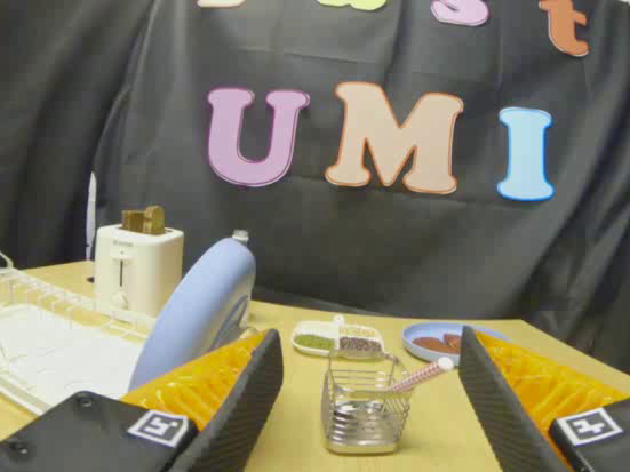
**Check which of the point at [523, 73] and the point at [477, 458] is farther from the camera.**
the point at [523, 73]

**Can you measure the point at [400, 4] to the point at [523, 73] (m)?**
0.483 m

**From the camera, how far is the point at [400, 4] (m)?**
0.961 m

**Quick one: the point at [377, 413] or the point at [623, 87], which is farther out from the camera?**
the point at [623, 87]

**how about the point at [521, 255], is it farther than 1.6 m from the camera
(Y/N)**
N

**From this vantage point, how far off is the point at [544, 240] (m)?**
0.930 m

